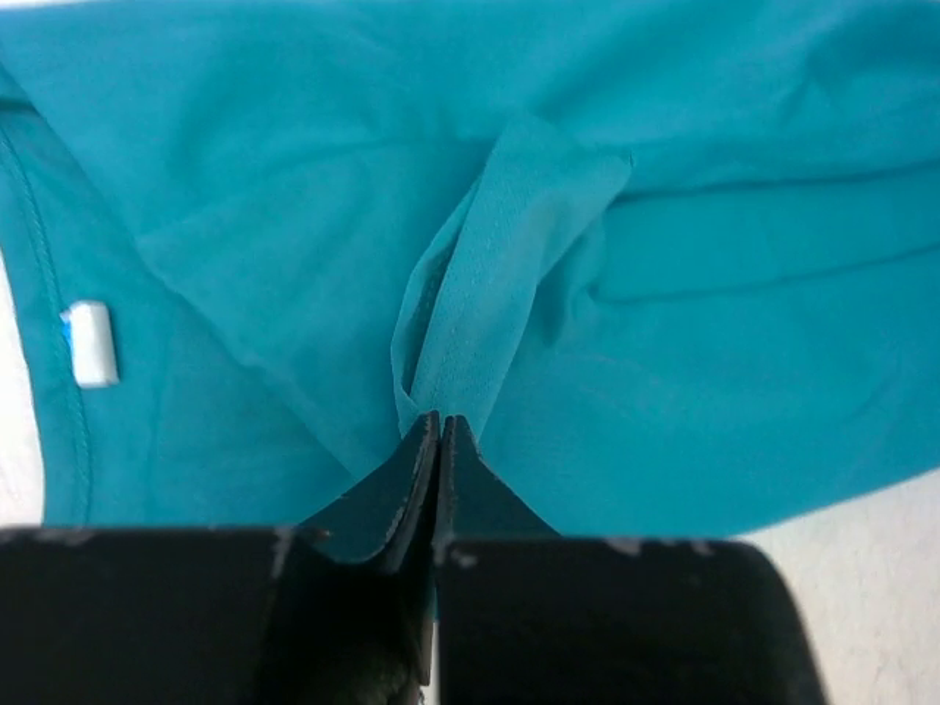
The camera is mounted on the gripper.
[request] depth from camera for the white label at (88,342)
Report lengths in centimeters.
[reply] It's about 18.7cm away.
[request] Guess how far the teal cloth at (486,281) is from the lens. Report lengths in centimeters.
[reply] Somewhere near 19.0cm.
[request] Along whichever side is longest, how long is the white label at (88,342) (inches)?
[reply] My estimate is 1.1in.
